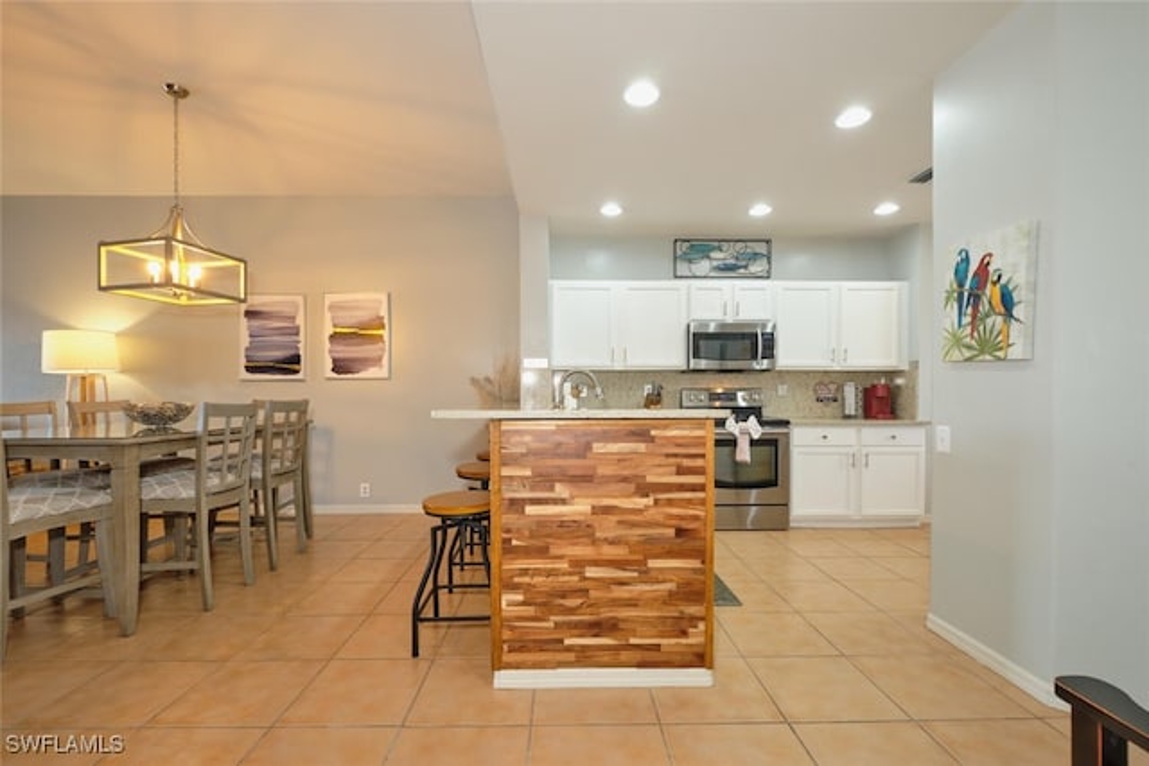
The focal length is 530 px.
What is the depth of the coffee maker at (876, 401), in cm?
470.3
